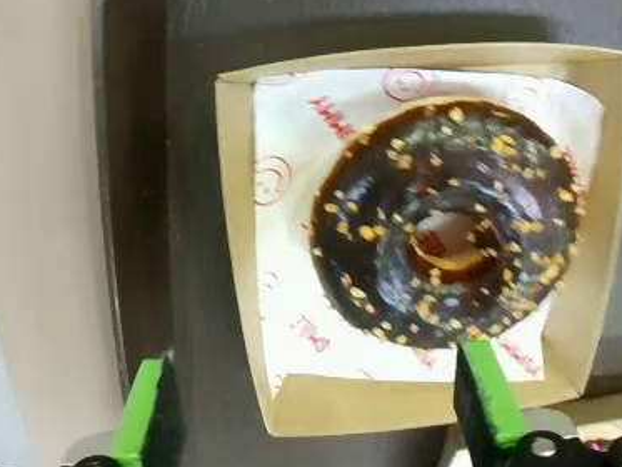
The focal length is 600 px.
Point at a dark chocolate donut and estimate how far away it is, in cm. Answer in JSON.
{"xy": [471, 159], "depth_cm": 18.0}
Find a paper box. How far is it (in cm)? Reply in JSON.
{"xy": [612, 417], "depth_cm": 24.9}
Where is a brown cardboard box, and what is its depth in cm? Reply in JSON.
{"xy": [312, 406], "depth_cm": 23.1}
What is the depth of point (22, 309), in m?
0.248
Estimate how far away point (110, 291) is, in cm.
21.3
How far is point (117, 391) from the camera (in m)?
0.266
